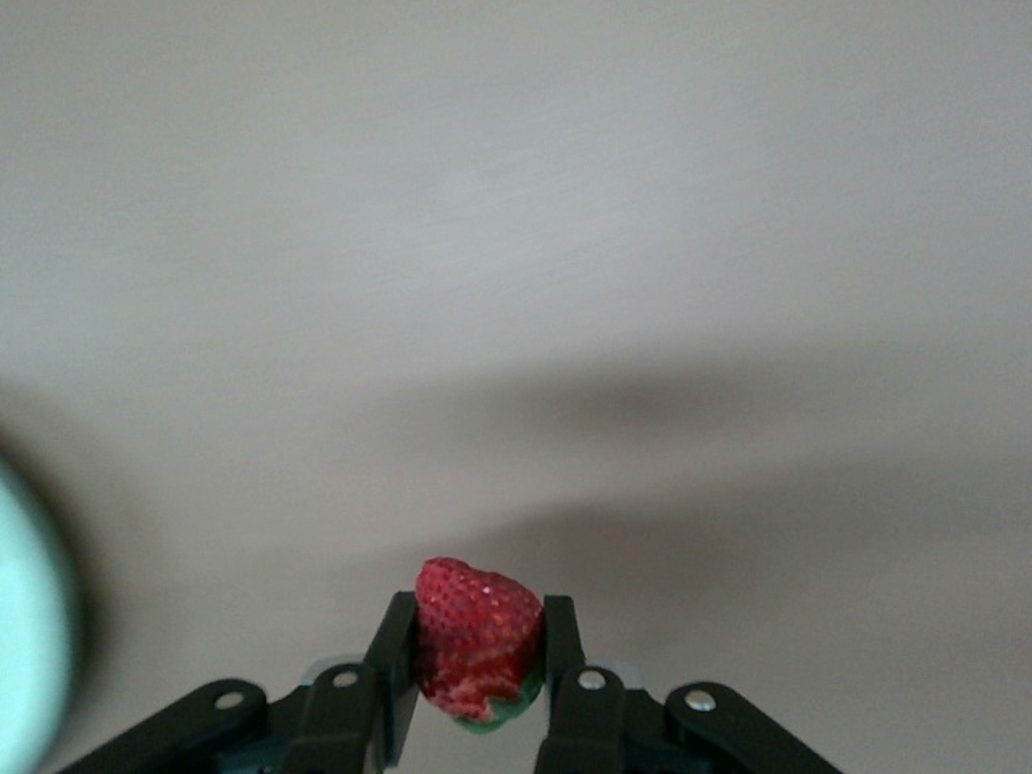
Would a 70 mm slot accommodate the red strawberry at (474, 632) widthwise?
yes
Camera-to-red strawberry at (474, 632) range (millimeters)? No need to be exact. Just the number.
138
